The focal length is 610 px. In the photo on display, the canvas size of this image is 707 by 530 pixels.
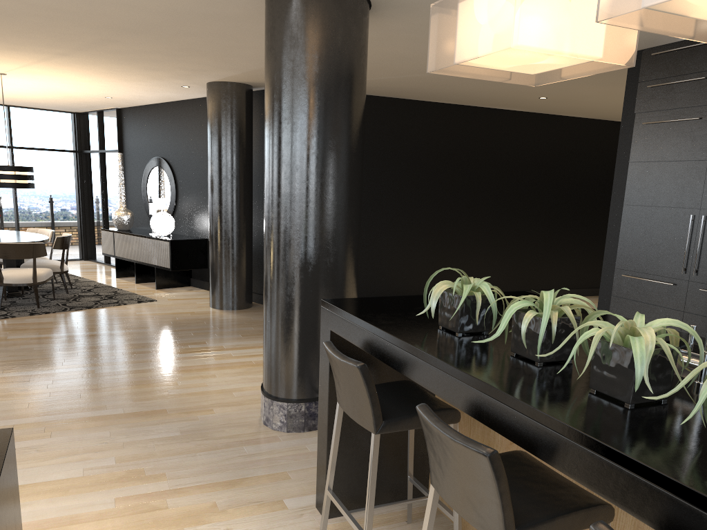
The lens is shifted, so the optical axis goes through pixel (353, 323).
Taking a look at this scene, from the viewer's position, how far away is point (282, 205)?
3.69 metres

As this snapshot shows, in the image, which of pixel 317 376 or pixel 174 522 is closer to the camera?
pixel 174 522

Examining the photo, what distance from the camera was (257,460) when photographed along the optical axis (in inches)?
141

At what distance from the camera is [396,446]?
9.97 feet

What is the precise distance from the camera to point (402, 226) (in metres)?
8.31

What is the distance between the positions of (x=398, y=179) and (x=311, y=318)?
187 inches

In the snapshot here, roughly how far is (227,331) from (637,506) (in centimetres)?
574

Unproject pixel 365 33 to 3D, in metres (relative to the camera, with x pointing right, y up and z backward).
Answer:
(0.08, 1.83, -3.84)

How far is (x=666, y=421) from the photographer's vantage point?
4.76 ft

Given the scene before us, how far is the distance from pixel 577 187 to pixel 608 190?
2.10 ft

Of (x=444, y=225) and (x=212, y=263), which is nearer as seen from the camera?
(x=212, y=263)

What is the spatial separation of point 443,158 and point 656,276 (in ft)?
13.7

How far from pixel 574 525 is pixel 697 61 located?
161 inches

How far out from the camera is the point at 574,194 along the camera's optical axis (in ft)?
30.7

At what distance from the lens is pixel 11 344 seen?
5792 millimetres

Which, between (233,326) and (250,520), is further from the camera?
(233,326)

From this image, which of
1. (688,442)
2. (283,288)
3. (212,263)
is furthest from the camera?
(212,263)

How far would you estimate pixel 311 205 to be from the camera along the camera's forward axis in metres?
3.70

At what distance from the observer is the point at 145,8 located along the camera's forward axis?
422cm

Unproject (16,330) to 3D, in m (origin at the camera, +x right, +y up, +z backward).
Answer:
(-3.49, -0.08, -6.31)

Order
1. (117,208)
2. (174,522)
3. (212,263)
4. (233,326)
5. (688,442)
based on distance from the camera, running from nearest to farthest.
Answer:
(688,442) → (174,522) → (233,326) → (212,263) → (117,208)

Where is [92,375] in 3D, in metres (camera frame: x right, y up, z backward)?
(-2.14, -0.42, -5.00)

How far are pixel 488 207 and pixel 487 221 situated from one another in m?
0.20
